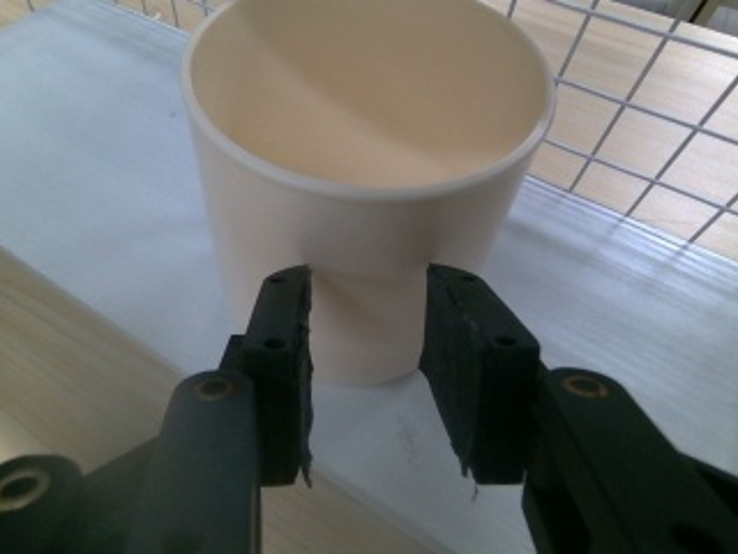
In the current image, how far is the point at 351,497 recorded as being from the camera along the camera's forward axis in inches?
6.25

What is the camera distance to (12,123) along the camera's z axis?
22.1 cm

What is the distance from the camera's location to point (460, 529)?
144mm

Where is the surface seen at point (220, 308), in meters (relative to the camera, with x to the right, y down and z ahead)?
(-0.053, 0.011, 0.175)

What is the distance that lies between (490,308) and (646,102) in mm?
273

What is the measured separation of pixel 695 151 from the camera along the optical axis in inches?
10.78

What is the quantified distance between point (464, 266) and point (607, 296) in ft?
0.360

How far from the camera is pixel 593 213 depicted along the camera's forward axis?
8.66 inches

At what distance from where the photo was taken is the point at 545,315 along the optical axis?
0.188 m

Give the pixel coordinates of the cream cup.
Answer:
(367, 188)

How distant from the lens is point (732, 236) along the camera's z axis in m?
0.238

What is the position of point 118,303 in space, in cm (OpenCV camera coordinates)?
(-9.0, 1.0, 17.2)

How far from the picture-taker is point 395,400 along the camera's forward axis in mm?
163

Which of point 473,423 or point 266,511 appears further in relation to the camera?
point 266,511

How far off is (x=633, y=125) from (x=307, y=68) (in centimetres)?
20.6

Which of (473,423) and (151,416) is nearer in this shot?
(473,423)

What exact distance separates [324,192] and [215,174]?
0.078 ft
